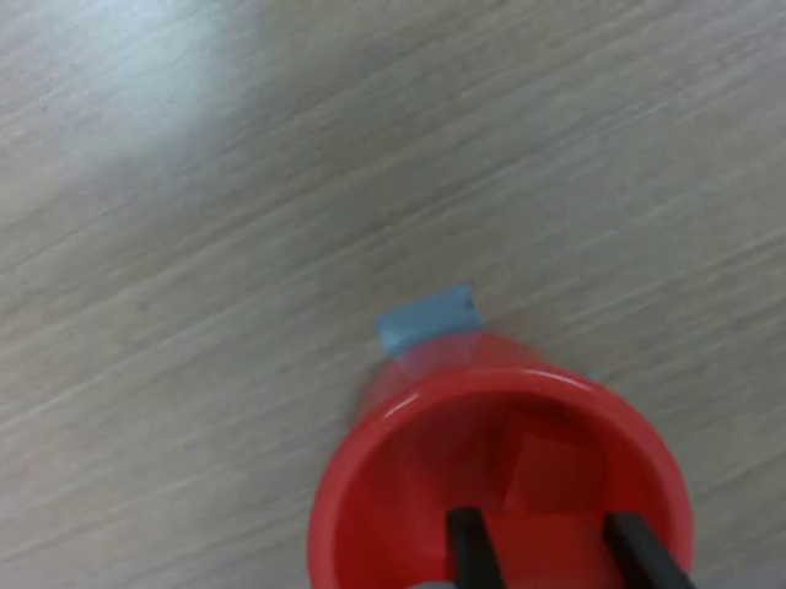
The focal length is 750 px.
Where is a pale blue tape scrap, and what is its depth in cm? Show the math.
Position in the image: (426, 319)
Edges: (379, 337), (474, 305)
Span in pixels = √((474 - 379)² + (337 - 305)²) = 100 px
True span ≈ 3.3 cm
Distance = focal length × true span / span in pixels = 750 × 3.3 / 100 = 24.8 cm
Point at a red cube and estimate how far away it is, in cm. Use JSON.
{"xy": [555, 473], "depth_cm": 22.5}
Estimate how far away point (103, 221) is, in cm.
24.3
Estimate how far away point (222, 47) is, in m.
0.23
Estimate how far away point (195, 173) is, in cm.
24.1
